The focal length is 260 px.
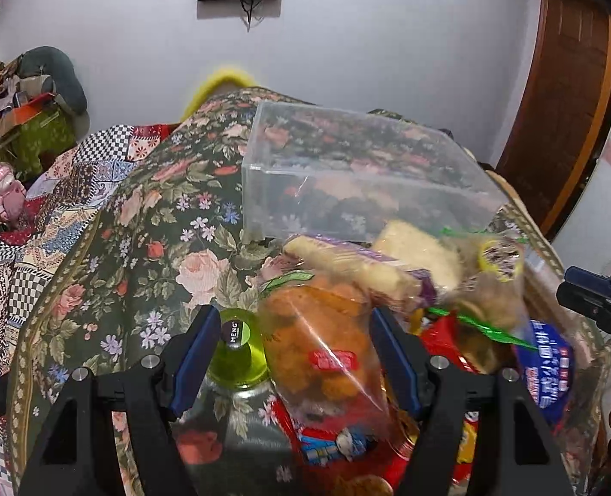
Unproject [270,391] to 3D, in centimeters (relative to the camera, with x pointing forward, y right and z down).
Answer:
(14.2, -2.0, 8.8)

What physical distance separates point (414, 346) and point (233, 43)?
143.4cm

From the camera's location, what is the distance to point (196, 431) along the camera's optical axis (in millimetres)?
115

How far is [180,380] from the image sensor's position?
6.5cm

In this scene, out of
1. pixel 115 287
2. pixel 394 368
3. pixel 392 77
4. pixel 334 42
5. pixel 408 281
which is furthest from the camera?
pixel 392 77

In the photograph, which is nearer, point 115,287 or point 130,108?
point 115,287

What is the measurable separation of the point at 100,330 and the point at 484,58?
86.44 inches

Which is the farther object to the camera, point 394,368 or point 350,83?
point 350,83

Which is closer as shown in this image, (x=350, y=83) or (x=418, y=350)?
(x=418, y=350)

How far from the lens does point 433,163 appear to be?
0.324 m

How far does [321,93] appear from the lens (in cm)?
127.7

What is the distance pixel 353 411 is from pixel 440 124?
193.3 centimetres

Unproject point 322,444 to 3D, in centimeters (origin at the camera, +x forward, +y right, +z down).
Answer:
(10.3, 0.9, 9.7)

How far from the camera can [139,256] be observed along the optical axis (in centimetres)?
19.3

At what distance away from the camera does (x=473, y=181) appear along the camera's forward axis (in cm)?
25.2

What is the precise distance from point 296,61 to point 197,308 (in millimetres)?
1384

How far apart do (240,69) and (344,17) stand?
2.032 ft

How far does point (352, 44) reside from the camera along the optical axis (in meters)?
1.077

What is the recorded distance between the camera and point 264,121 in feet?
0.814

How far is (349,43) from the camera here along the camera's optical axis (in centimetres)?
107.5

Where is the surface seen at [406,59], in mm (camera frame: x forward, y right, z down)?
(1163, 599, -1088)

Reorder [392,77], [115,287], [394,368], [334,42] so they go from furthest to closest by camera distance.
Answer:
[392,77] → [334,42] → [115,287] → [394,368]

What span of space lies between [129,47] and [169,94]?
0.385 metres
